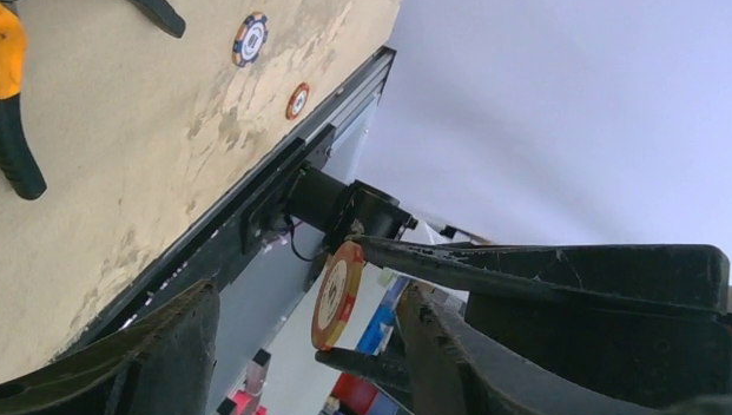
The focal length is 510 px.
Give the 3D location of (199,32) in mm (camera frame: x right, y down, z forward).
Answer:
(-99, -104, 295)

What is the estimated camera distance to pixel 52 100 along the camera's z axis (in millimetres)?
216

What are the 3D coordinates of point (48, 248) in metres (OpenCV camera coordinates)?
(-0.171, 0.022, 0.262)

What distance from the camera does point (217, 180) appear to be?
42.5 centimetres

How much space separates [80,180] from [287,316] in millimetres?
798

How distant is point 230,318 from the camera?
0.65m

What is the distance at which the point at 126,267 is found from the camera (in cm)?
35.2

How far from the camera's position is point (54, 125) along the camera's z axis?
8.84 inches

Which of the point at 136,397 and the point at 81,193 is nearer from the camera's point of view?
the point at 136,397

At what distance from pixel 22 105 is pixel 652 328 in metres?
0.26

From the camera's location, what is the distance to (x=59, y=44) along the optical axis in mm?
206

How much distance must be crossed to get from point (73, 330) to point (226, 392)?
1.890ft

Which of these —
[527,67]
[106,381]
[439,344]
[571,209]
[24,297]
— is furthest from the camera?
[571,209]

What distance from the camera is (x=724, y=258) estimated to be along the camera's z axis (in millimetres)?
165

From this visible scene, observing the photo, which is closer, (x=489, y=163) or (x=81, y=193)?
(x=81, y=193)

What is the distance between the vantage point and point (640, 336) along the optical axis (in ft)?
0.59

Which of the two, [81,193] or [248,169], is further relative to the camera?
[248,169]

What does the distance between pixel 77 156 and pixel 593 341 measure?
250 millimetres

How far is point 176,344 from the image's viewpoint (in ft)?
0.33

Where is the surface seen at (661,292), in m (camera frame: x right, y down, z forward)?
(0.096, 0.028, 0.169)

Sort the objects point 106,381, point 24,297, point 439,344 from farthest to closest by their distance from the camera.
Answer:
point 24,297 > point 439,344 > point 106,381

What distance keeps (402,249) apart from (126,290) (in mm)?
274

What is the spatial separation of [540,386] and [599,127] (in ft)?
2.33
